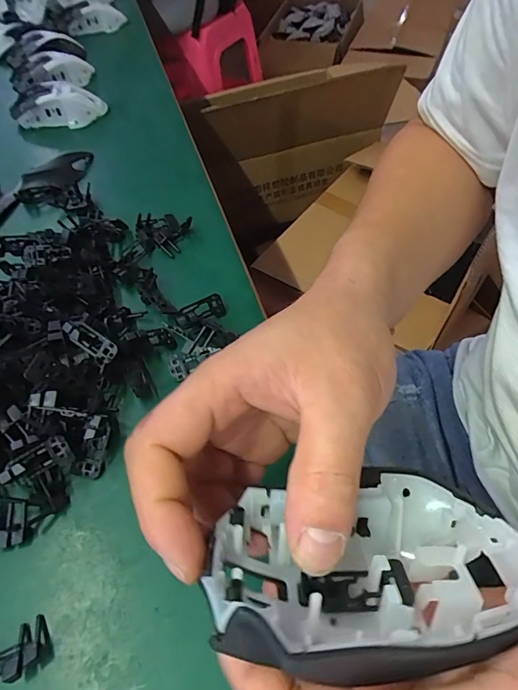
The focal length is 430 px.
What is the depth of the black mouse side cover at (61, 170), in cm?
47.8
